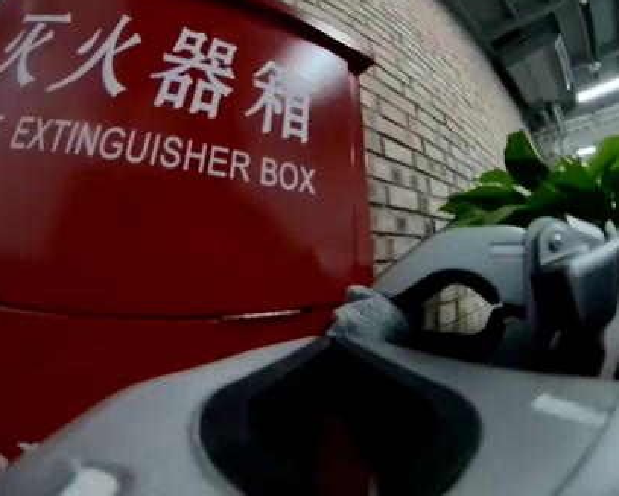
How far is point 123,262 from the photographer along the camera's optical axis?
3.65 inches

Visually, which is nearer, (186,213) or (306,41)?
(186,213)

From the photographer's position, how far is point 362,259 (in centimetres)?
16.7

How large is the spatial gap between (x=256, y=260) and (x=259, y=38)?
0.163 m

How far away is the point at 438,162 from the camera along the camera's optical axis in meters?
0.616

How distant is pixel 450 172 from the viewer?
0.651 m

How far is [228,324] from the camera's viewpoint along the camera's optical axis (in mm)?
117

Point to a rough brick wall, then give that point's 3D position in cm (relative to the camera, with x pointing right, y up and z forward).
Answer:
(420,96), at (36.2, 49.2, 60.8)

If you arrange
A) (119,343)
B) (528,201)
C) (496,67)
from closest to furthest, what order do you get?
1. (119,343)
2. (528,201)
3. (496,67)

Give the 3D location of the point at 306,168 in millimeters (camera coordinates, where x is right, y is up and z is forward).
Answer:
(-2, 53, 146)

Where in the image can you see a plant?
(569, 187)

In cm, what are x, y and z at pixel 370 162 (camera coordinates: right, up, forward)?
(13.0, 18.3, 45.8)

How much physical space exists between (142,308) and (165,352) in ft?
0.079

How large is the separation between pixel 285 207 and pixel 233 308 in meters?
0.065

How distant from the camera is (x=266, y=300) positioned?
12.8 cm

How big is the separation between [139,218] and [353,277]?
135 millimetres

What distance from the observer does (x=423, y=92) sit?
625 mm

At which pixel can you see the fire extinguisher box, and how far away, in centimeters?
[128, 219], 9.4 centimeters

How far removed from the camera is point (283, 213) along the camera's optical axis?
136 mm

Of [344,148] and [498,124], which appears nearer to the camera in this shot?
[344,148]
